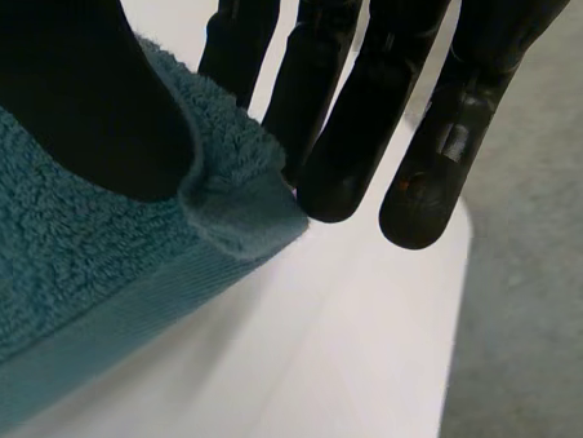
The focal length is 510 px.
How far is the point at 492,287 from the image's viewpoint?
0.68 metres

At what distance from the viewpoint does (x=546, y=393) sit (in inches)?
28.63

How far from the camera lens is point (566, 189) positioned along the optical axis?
1.936ft

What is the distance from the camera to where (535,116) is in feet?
1.86

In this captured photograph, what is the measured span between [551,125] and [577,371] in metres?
0.34

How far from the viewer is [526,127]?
57.5 cm

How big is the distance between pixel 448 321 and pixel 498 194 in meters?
0.24

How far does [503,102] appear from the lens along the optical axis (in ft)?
1.88

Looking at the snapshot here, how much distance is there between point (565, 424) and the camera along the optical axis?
2.424ft

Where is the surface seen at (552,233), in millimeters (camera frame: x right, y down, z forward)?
(307, 17, 618)

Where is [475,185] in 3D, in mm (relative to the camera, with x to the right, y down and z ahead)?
(218, -40, 623)

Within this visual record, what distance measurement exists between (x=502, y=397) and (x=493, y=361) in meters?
0.07

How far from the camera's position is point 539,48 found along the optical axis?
53.7 cm

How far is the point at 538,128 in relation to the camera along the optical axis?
1.874 ft

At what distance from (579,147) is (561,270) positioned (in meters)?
0.16

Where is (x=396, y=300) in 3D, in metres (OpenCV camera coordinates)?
(0.080, 0.062, 0.394)

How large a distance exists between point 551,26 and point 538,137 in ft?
0.38
